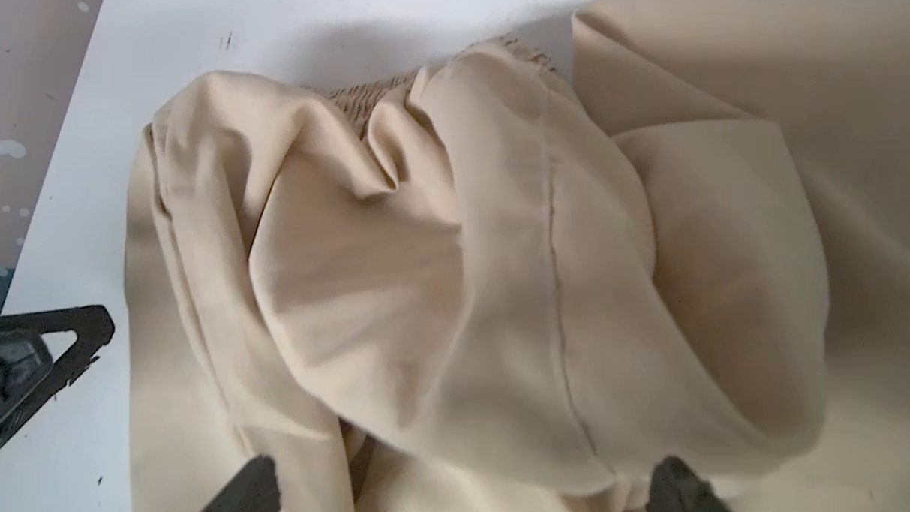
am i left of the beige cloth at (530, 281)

yes

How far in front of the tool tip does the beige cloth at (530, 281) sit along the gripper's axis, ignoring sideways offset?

approx. 36 mm

